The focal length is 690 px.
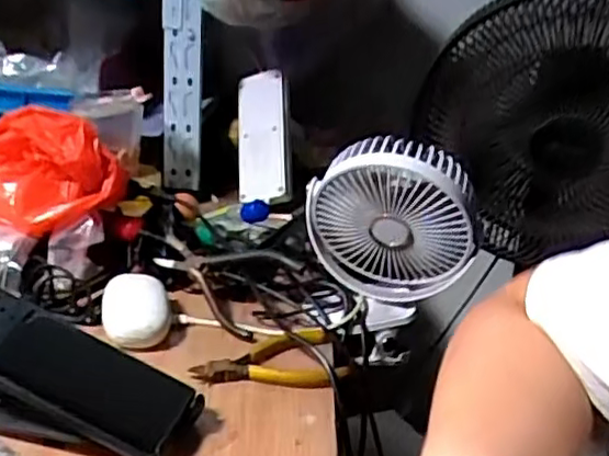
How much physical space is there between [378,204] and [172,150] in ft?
1.371

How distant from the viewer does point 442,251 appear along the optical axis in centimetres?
64.5

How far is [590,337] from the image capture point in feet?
0.995

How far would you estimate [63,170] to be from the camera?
2.152 feet

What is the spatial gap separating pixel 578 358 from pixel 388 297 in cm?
36.2

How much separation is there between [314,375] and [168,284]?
0.208m

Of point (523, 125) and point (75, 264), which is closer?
point (75, 264)

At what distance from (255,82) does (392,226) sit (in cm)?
49.8

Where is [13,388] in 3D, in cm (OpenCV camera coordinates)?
(-17.5, 9.7, 41.4)

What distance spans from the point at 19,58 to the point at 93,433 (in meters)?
0.712

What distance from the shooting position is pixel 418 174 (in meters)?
0.597

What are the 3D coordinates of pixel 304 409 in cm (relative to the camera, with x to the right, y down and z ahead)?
(0.0, 13.2, 50.6)

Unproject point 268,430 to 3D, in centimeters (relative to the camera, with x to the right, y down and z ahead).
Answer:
(-2.5, 13.8, 47.3)

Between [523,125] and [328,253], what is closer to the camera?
[328,253]

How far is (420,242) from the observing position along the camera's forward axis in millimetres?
641

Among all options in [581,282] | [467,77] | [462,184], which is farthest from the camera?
[467,77]

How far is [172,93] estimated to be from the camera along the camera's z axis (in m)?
0.939

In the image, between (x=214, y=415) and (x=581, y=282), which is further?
(x=214, y=415)

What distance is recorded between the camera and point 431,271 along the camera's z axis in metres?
0.667

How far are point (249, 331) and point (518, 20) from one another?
0.542 metres

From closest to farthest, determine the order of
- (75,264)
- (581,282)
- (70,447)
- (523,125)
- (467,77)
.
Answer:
(581,282)
(70,447)
(75,264)
(467,77)
(523,125)

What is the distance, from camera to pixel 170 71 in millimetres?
879

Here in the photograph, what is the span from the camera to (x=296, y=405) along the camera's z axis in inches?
20.04
